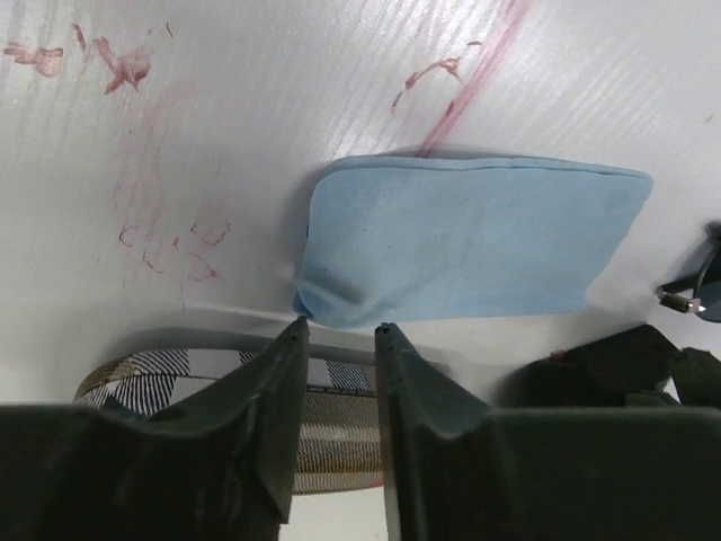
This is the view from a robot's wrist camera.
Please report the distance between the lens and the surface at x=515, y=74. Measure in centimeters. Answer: 12.2 cm.
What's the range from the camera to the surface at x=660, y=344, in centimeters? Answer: 22.9 cm.
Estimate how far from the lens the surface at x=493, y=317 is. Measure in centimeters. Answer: 19.6 cm.
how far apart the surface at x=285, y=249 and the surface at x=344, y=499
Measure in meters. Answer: 0.208 m.
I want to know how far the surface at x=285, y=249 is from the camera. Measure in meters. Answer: 0.138 m.
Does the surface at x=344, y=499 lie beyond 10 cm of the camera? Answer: Yes.
